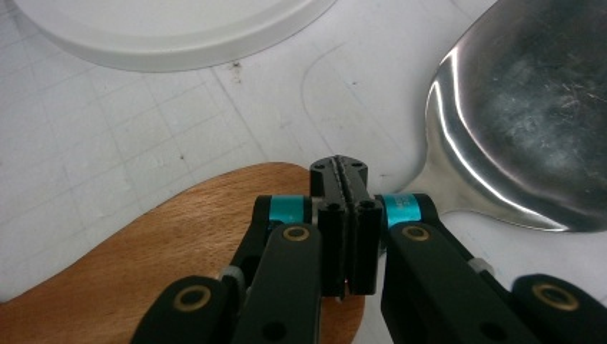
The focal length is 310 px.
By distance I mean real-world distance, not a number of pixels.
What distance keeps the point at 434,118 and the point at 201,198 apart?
0.330 ft

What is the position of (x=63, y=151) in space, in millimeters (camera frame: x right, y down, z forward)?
(-108, -9, 139)

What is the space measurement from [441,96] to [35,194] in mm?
178

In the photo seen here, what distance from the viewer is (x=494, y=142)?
0.121m

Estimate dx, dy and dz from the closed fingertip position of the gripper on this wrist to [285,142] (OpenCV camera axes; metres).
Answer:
(-0.017, -0.019, 0.024)

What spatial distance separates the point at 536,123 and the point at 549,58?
25 mm

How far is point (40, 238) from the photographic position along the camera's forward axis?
12.4 centimetres

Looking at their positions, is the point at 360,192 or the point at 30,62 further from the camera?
the point at 30,62

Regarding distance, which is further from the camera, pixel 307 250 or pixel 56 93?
pixel 56 93

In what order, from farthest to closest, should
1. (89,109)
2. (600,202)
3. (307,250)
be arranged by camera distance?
1. (89,109)
2. (600,202)
3. (307,250)

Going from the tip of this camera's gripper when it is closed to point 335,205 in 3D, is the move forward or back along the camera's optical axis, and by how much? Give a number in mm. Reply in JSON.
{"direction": "back", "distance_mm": 40}

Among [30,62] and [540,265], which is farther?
[30,62]

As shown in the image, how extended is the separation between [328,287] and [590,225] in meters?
0.104

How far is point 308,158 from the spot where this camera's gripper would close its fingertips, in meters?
0.024

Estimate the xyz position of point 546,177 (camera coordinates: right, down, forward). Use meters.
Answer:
(0.091, 0.002, 0.115)

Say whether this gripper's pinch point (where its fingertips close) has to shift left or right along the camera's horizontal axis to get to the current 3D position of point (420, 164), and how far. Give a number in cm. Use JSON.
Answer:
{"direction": "right", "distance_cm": 4.0}

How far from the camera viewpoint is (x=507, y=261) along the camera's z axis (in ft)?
0.376

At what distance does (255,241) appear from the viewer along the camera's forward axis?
0.070m

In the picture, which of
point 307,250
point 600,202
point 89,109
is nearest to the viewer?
point 307,250

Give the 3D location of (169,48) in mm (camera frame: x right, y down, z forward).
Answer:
(-62, -57, 144)

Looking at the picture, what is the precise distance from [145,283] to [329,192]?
7.9 centimetres

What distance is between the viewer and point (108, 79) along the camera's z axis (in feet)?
0.500

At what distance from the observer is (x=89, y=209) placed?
12.8cm

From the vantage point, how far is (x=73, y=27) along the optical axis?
152mm

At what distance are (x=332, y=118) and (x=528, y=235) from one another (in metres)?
0.090

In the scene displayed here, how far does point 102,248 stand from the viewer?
115mm

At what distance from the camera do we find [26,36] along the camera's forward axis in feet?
0.542
